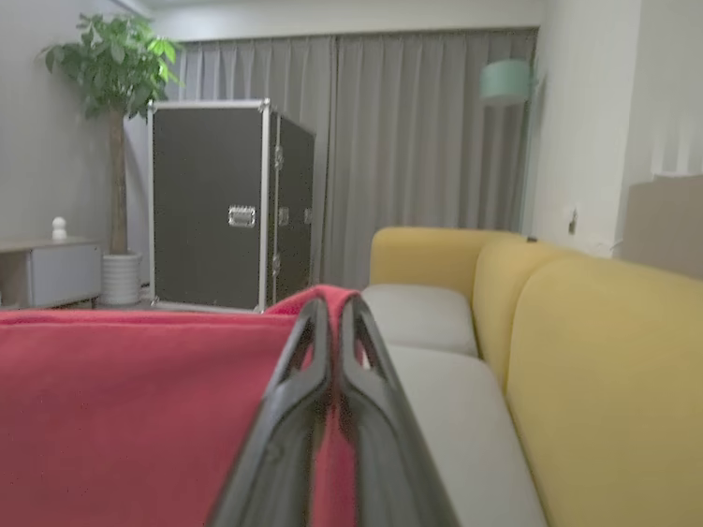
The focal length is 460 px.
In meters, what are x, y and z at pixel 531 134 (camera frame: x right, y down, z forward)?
(1.196, -0.862, 3.149)

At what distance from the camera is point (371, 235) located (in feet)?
11.478

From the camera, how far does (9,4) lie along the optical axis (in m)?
2.465

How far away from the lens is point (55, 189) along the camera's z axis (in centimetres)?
287.0

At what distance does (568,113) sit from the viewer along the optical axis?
85.62 inches

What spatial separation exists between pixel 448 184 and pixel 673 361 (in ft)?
9.741

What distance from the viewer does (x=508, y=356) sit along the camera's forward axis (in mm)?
1380

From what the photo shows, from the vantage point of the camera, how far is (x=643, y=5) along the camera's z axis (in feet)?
4.533

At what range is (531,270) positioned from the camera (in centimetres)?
135.6

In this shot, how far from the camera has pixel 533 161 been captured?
9.832 feet

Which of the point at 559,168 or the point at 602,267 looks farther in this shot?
the point at 559,168

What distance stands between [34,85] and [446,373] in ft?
9.605

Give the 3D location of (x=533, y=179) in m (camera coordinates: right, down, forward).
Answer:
(1.133, -0.527, 2.950)

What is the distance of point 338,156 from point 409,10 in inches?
43.92

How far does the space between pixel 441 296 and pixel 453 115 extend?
5.350 feet

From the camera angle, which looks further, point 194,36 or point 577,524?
point 194,36

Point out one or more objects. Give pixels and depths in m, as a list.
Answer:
- yellow sofa [666, 389]: 0.469 m
- curtains [404, 153]: 3.398 m
- white pot [121, 278]: 3.068 m
- tall leafy plant [115, 65]: 2.830 m
- black flight case [208, 202]: 2.517 m

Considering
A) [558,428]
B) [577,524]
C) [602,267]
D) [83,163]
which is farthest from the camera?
[83,163]
